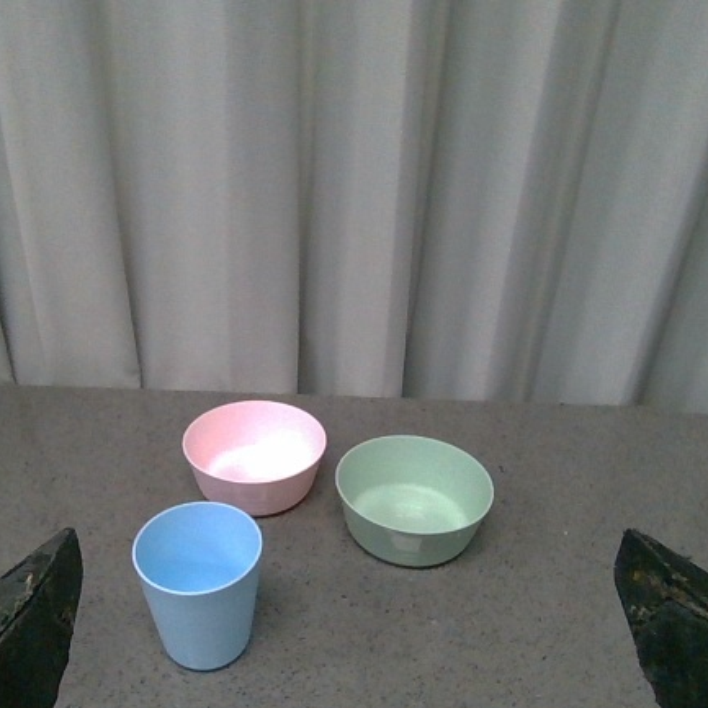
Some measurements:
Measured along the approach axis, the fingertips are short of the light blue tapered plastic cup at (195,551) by 24 centimeters.
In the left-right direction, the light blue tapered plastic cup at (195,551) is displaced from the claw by 7 centimeters to the left.
